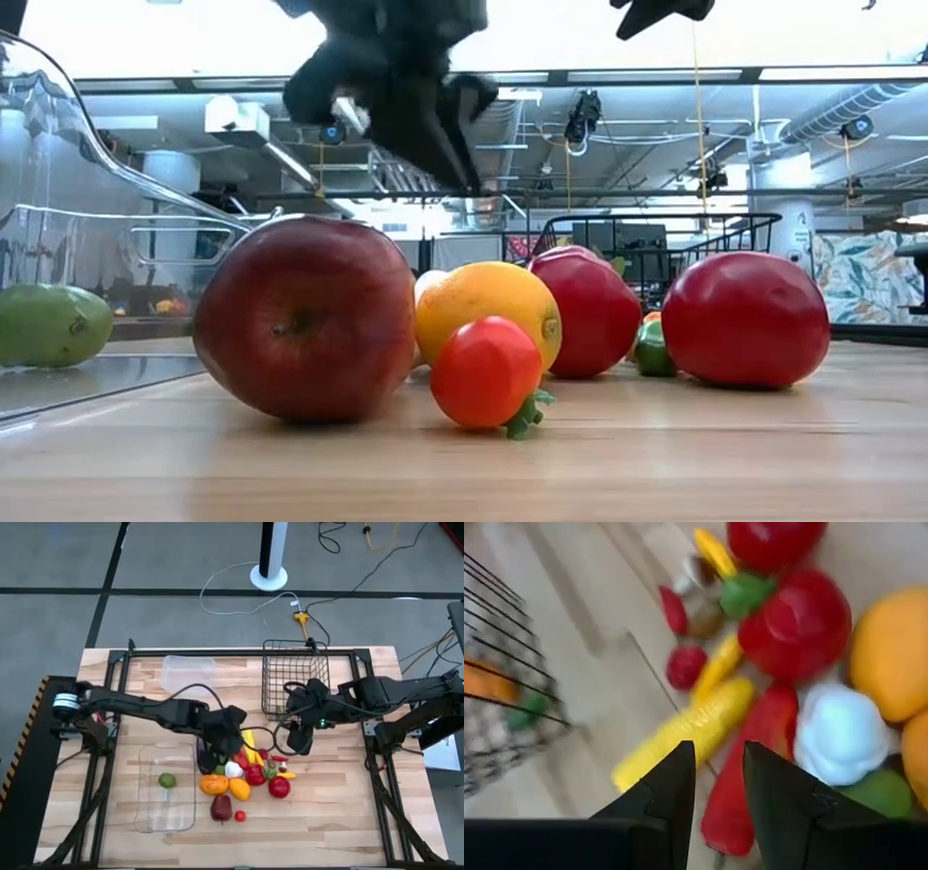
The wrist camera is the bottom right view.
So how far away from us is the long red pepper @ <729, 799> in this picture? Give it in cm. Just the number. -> 20
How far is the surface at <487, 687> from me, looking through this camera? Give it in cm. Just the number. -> 28
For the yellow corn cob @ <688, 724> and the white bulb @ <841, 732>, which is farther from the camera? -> yellow corn cob
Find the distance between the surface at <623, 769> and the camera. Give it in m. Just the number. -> 0.22
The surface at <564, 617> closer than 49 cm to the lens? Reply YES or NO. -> YES.
